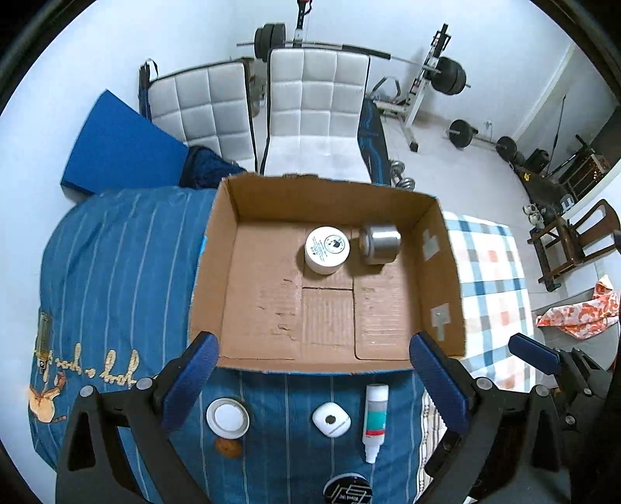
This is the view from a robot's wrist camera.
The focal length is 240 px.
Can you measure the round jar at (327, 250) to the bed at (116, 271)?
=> About 0.388 m
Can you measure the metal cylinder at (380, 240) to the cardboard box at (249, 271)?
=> About 0.208 m
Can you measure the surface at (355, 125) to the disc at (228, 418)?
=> About 1.098 m
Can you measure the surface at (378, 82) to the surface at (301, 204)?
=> About 1.896 m
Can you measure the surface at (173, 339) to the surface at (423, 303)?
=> About 0.409 m
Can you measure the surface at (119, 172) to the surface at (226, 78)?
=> About 0.452 m
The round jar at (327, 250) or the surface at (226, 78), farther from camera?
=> The surface at (226, 78)
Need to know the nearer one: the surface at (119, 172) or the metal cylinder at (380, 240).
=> The metal cylinder at (380, 240)
